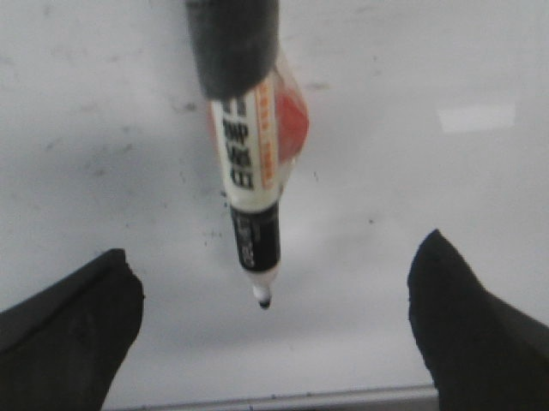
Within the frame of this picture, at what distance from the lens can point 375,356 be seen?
0.803ft

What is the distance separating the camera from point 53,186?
0.150 meters

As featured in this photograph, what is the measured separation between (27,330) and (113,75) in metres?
0.076

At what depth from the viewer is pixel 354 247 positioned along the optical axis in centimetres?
17.5

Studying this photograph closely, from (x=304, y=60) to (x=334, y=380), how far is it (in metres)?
0.221

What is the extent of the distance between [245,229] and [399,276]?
9.4 centimetres

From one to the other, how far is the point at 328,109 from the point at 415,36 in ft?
0.102

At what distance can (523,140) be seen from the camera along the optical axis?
0.457ft

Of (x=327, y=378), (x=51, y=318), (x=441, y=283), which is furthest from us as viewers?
(x=327, y=378)

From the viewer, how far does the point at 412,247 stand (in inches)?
6.91

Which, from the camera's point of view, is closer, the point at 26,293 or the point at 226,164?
the point at 226,164

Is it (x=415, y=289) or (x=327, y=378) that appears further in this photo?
(x=327, y=378)

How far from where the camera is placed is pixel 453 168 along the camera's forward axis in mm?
147

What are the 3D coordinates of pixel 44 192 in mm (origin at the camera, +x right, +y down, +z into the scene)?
(-83, 2, 152)

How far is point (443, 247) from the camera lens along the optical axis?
0.326 feet

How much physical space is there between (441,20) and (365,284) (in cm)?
12.0

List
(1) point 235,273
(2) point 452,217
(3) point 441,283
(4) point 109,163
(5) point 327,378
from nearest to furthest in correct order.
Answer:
(3) point 441,283 → (4) point 109,163 → (2) point 452,217 → (1) point 235,273 → (5) point 327,378

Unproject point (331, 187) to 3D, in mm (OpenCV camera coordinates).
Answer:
(20, 0, 151)

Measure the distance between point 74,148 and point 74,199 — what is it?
2.4 cm

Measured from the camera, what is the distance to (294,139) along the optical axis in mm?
123

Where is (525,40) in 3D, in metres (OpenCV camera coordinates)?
(0.069, -0.040, 0.116)

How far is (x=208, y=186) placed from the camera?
0.493 feet

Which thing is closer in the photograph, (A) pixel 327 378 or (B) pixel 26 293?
(B) pixel 26 293
